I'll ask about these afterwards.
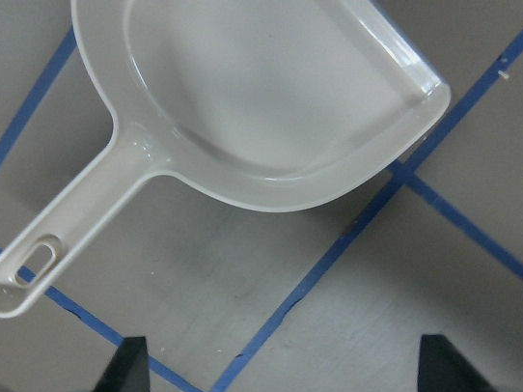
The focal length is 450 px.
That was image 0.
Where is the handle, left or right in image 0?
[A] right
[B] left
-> B
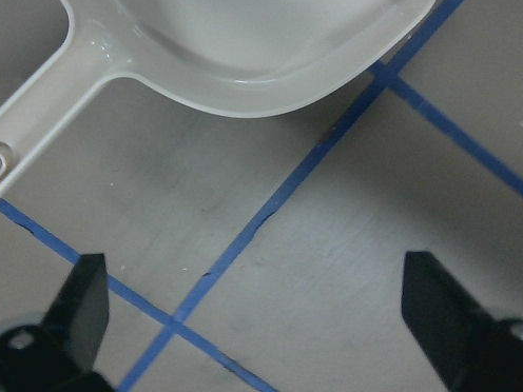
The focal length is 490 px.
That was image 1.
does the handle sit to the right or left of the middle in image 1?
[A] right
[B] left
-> B
